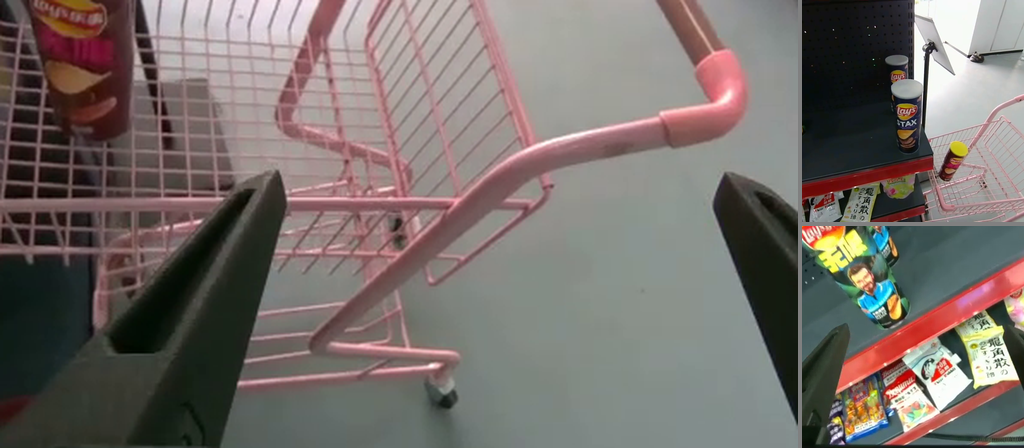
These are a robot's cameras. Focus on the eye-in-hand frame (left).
Q: Work out how far point column 609, row 168 is from point column 31, row 428. I need it in metres.
A: 1.55 meters.
Q: What is the depth value of point column 769, row 426? I need it in metres.
A: 1.24 meters.
Q: the camera and point column 629, row 275 less than 0.9 meters apart?
A: No.
Q: Of the two, point column 609, row 168 and point column 636, row 388, which is closest to the camera?
A: Point column 636, row 388.
Q: Measure point column 786, row 438 to point column 689, row 178, straight line. I need it in metres.
A: 0.69 meters.
Q: In this picture, how far from the camera is point column 786, row 438? I need it in metres.
A: 1.23 meters.
Q: How far is point column 31, row 428 from where the picture was taken? I need it in metres.
A: 0.07 meters.
Q: What's the range from the camera to point column 689, row 178? I need it in metres.
A: 1.54 meters.
